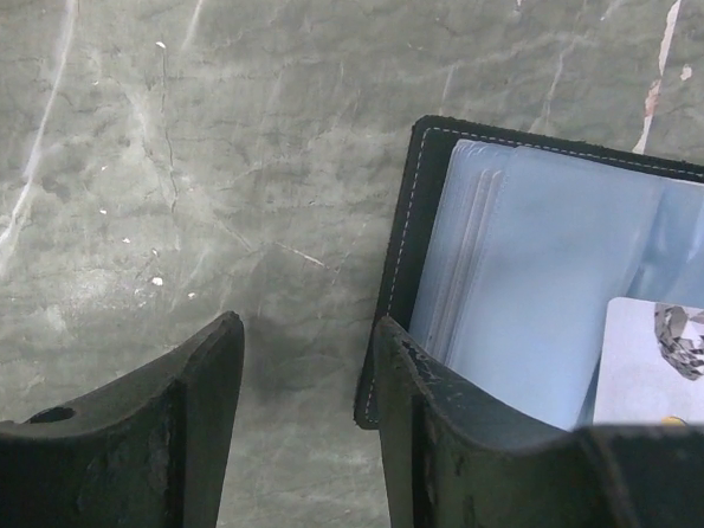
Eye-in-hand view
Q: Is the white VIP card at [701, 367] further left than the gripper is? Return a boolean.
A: false
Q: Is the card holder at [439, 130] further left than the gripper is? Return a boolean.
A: false
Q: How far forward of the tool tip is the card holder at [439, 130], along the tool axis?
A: Something like 4.5 centimeters.
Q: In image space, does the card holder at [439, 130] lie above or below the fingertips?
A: In the photo, the card holder at [439, 130] is above the fingertips.
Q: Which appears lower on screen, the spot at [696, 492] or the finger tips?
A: In the image, the spot at [696, 492] appears lower than the finger tips.
